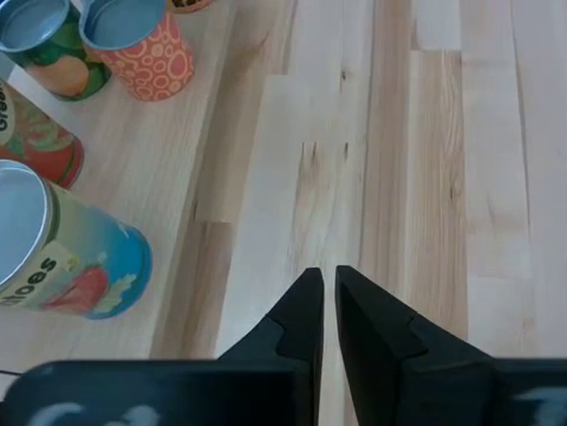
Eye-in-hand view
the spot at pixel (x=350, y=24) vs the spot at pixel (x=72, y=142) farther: the spot at pixel (x=350, y=24)
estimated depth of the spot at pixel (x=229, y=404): 0.04m
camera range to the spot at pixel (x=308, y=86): 0.35m
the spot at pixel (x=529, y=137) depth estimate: 0.30m
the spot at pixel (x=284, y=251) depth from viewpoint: 0.30m
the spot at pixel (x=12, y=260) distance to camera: 0.17m
